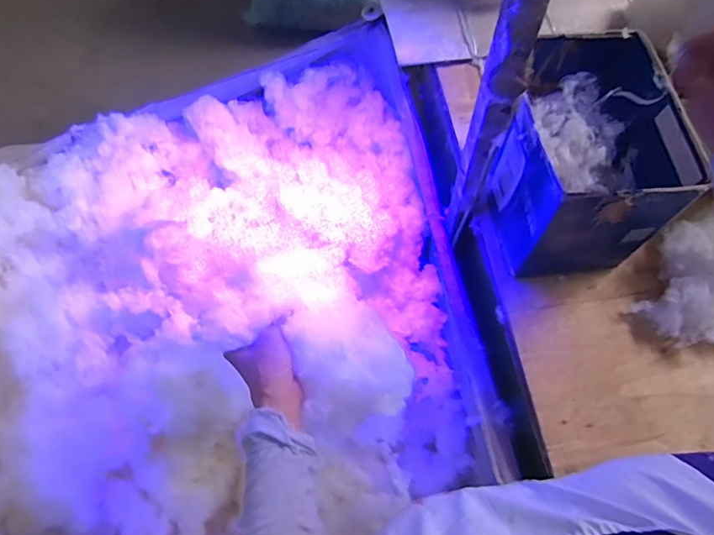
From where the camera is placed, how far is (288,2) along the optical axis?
184.9 cm

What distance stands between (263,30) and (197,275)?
1851 millimetres

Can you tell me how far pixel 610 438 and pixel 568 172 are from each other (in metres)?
0.34

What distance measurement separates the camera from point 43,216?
34.95 inches

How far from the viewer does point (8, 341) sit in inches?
31.41

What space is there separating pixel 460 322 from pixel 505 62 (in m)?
0.41

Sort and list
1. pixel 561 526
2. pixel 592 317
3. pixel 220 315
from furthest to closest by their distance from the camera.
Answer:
pixel 592 317 → pixel 220 315 → pixel 561 526

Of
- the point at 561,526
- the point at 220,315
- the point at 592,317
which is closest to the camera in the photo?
the point at 561,526

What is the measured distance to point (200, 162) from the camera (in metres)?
1.00

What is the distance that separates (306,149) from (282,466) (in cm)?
73.1

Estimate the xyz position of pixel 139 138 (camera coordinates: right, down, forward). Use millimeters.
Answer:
(-423, -253, 972)

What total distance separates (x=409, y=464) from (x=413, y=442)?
0.110 feet

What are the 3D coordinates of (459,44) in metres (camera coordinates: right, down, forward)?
(0.188, -0.409, 0.879)

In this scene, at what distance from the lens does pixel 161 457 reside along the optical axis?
81.3 cm

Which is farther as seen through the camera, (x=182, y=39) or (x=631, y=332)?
(x=182, y=39)

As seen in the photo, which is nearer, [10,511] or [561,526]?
[561,526]

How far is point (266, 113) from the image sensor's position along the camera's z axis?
41.84 inches

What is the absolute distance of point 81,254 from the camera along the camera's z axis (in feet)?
3.03

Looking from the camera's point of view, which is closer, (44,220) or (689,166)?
(689,166)

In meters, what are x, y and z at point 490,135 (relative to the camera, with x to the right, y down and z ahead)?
(0.158, -0.156, 0.570)

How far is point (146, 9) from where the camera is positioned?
2.19 m

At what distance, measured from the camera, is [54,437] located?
2.624ft

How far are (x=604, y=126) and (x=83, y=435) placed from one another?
2.943ft
